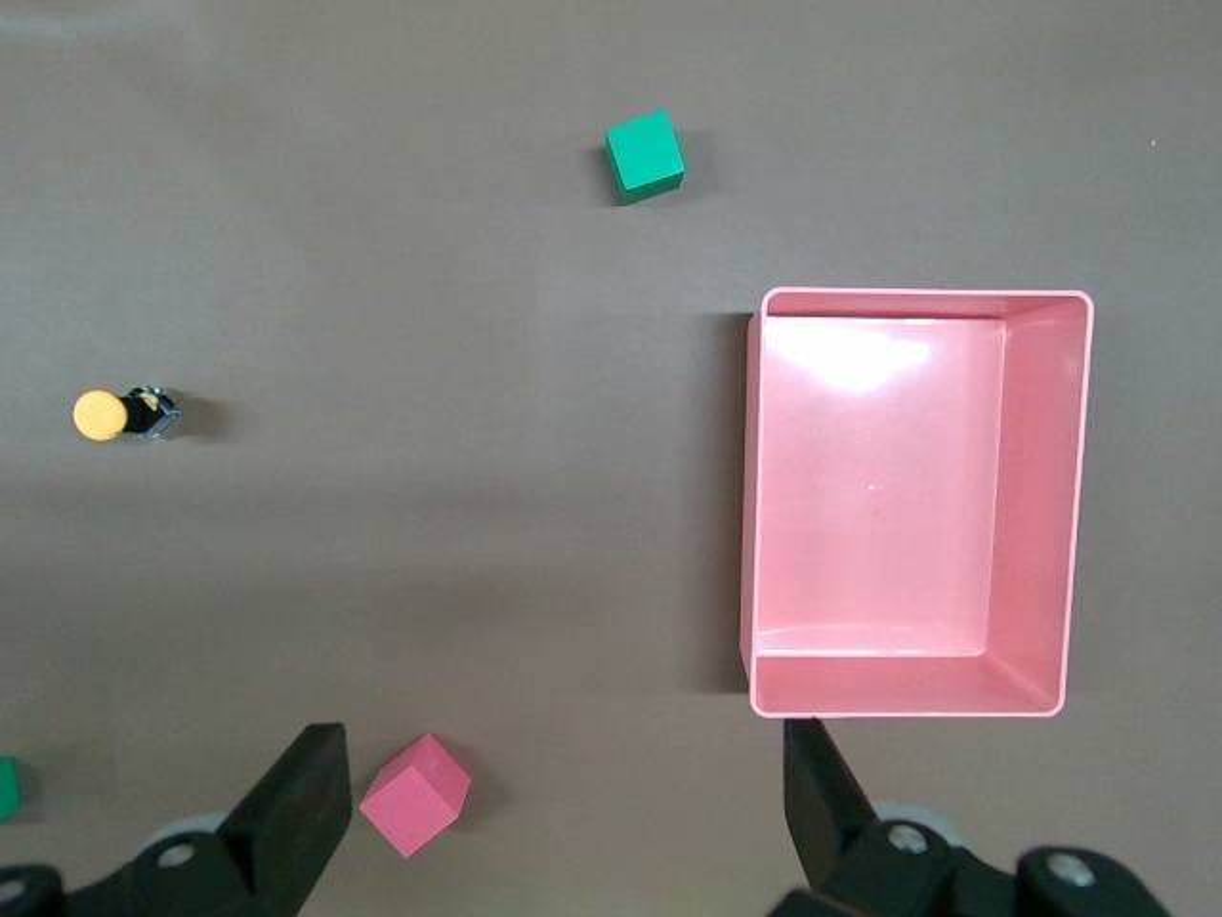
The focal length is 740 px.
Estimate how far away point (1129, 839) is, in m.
0.679
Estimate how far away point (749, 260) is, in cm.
62.4
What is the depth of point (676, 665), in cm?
66.2
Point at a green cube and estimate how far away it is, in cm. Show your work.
Position in the image: (642, 148)
Opposite edges: (633, 121), (657, 193)
Size in pixels = sqrt((657 - 633)^2 + (193 - 121)^2) = 76 px
Real size: about 5.7 cm
Distance = focal length * real size / size in pixels = 740 * 5.7 / 76 = 55.5 cm
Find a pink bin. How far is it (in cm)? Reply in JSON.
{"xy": [919, 415], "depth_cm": 63.6}
